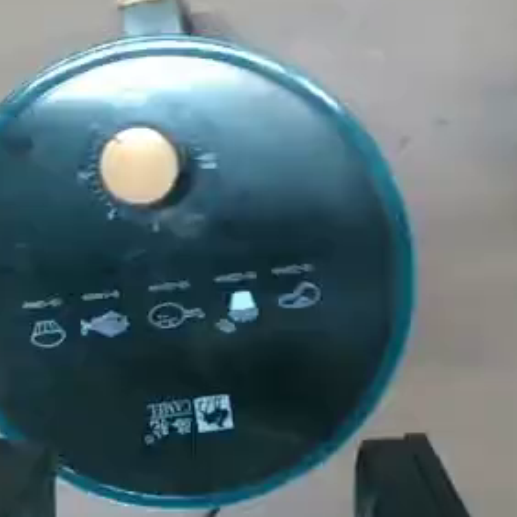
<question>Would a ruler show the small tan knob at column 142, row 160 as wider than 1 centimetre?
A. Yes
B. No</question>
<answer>A.</answer>
